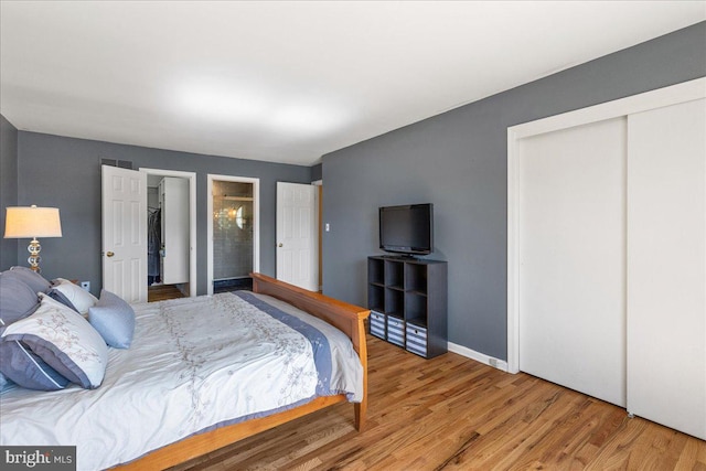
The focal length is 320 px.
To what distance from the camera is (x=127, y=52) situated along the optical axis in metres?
2.14

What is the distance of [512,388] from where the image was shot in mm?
2508

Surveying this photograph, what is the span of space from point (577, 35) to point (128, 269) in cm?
514

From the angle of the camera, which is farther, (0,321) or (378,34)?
(378,34)

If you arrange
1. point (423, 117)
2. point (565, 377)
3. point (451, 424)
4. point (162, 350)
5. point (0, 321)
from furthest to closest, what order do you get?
point (423, 117) > point (565, 377) > point (451, 424) > point (162, 350) > point (0, 321)

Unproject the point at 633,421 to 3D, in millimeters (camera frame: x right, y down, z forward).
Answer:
(1801, 1196, 2074)

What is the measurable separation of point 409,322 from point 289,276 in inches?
118

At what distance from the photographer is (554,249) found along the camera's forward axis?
257 cm

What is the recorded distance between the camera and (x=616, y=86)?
217 cm

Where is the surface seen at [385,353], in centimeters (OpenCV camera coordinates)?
(32, 117, 321)

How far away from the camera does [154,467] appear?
140cm

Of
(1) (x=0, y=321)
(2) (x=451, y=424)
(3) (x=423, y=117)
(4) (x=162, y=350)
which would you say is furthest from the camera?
(3) (x=423, y=117)

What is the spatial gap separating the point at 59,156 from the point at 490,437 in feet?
17.7

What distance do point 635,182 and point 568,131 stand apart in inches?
24.2

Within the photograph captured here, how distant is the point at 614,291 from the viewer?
2.26m

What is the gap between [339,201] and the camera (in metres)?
4.88

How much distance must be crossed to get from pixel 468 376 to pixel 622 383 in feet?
3.37

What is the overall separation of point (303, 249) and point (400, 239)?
275cm

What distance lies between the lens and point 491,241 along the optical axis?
2893 millimetres

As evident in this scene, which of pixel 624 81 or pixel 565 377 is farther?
pixel 565 377

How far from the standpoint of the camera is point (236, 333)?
1.99m

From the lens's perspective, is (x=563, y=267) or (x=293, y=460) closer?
(x=293, y=460)

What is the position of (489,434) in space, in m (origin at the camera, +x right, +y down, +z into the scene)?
(0.83, 1.21, 1.97)
